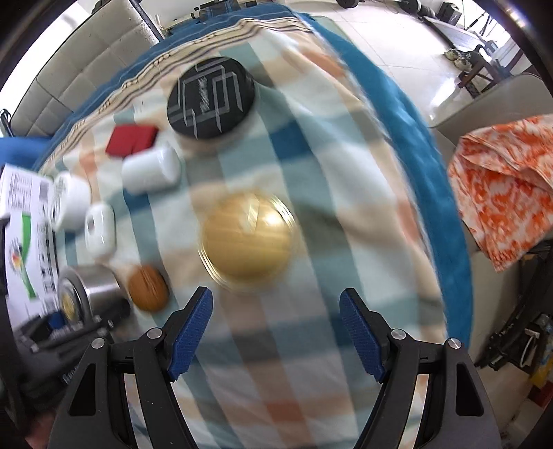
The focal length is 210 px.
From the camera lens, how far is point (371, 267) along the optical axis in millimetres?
134

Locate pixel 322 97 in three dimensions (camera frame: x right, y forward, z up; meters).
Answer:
(0.036, 0.132, 0.102)

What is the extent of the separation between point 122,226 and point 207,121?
0.12m

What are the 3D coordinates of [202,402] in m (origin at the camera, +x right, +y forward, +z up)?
(-0.069, 0.148, -0.159)

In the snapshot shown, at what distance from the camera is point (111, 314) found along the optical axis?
0.13 meters

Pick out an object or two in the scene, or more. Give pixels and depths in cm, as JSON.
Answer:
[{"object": "gold tin", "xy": [248, 238], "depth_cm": 12.4}]

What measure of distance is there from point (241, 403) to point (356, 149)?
0.739 ft

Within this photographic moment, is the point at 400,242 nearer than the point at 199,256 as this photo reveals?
Yes

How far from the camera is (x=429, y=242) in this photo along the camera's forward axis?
4.97 inches

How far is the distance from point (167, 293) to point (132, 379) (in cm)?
13.7

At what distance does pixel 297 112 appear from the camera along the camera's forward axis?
0.14 m

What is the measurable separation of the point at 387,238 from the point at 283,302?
0.09m

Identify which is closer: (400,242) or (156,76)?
(400,242)

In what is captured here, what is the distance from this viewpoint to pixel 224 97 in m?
0.13

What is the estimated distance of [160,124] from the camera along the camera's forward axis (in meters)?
0.16

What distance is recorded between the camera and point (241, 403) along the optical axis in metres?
0.14

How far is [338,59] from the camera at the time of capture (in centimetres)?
13.2

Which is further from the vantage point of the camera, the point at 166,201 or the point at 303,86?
the point at 166,201
